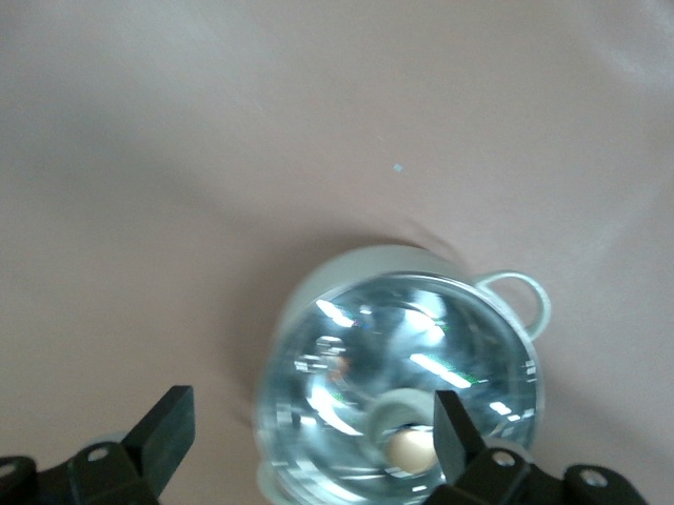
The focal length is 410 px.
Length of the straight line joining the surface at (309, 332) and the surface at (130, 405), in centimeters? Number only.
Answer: 29.6
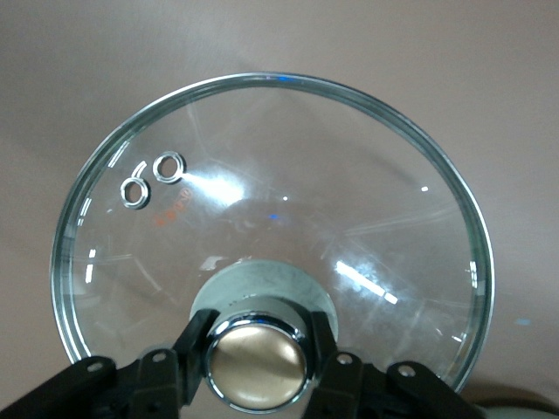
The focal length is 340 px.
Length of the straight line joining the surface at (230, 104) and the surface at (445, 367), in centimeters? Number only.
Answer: 22.8
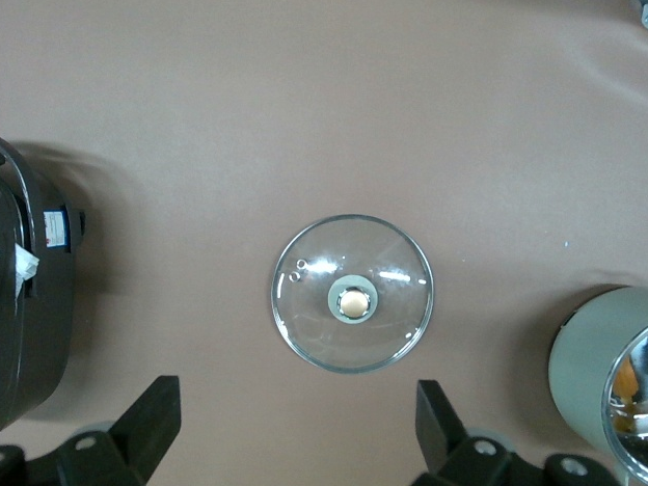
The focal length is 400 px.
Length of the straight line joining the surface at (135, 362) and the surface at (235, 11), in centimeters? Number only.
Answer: 53.9
